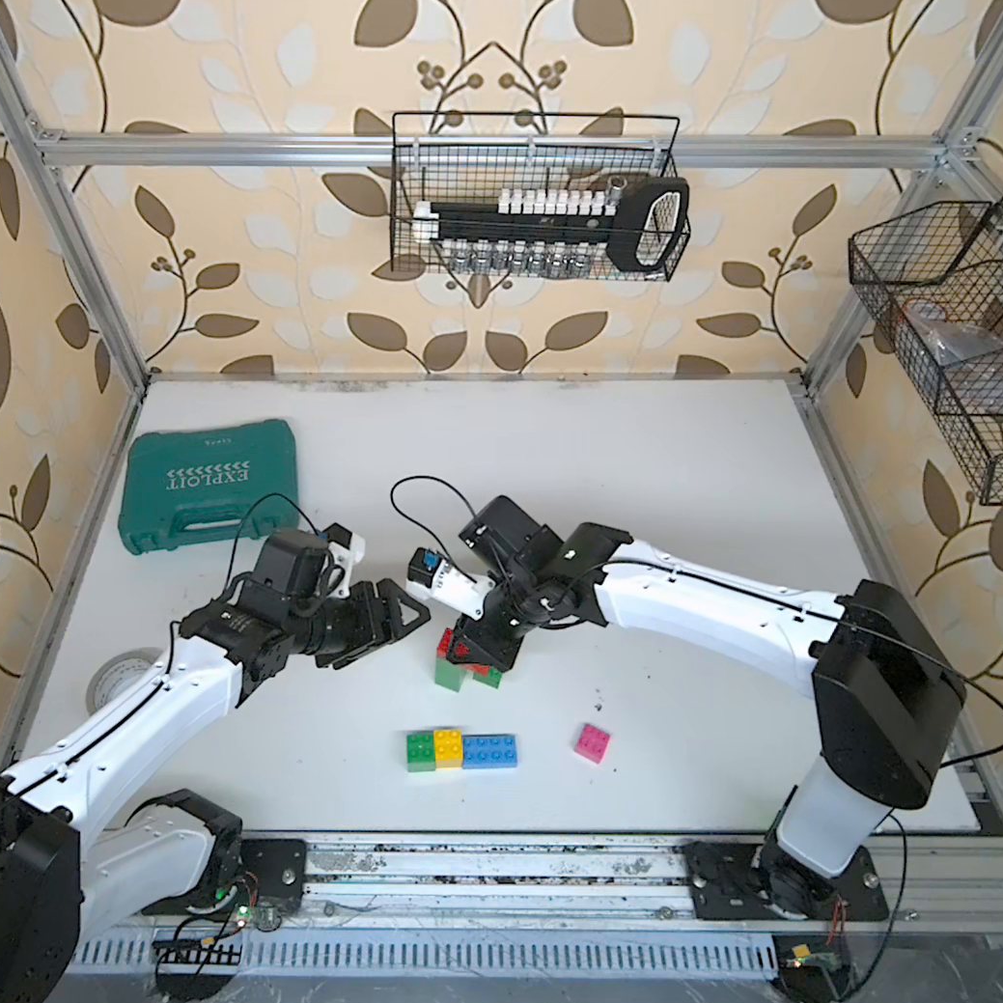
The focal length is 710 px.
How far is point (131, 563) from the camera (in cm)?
100.4
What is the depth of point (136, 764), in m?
0.49
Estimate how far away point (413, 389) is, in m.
1.22
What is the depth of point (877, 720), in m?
0.44
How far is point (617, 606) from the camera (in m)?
0.59
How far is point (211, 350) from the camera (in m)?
1.23
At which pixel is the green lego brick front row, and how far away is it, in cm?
(419, 745), 81.6 cm
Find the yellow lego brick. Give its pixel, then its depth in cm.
(449, 741), 81.6 cm
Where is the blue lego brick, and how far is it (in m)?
(480, 752), 0.827 m
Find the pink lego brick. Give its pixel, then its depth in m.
(592, 742), 0.830 m
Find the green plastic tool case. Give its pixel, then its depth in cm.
(197, 487), 102.8 cm
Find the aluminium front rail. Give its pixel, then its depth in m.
(405, 882), 0.767 m
